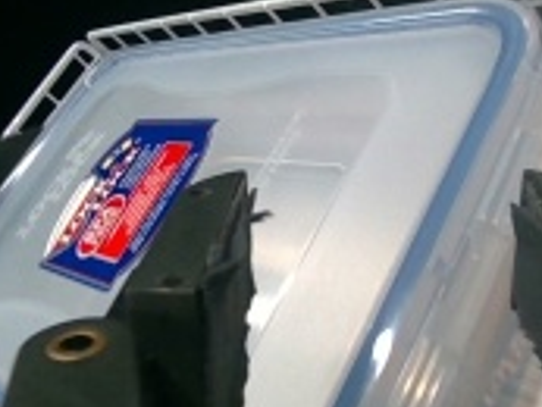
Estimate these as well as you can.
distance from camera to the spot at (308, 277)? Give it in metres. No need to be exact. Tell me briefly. 0.19 metres from the camera.
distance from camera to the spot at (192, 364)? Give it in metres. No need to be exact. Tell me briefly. 0.07 metres from the camera.
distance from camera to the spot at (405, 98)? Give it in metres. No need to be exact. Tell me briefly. 0.20 metres from the camera.
